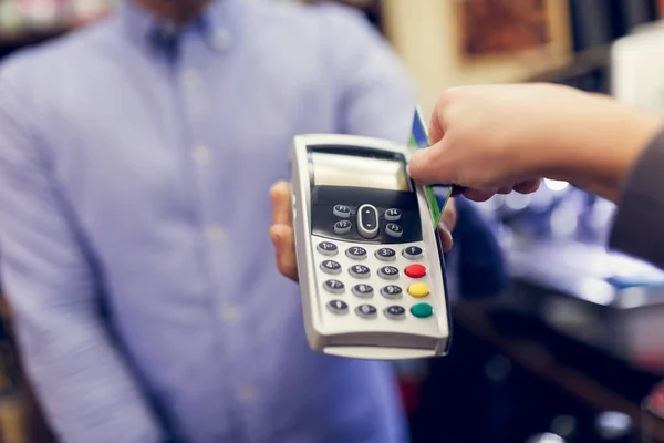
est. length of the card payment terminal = 16 centimeters
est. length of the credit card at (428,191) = 8 centimeters
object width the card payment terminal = 10 centimeters
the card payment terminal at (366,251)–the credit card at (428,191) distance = 6 centimeters
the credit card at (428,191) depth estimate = 73 centimeters
